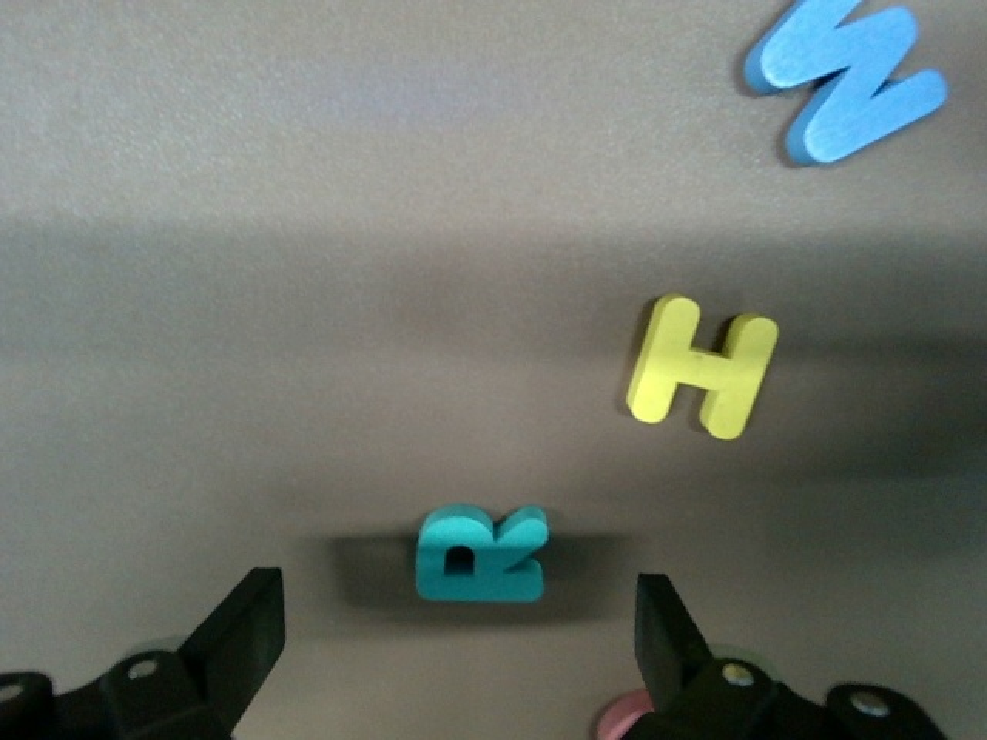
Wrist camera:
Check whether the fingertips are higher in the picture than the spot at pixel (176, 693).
yes
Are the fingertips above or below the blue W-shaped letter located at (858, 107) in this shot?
below
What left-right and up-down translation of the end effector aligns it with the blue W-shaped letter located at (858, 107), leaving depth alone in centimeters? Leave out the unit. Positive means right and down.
[8.9, -12.4]
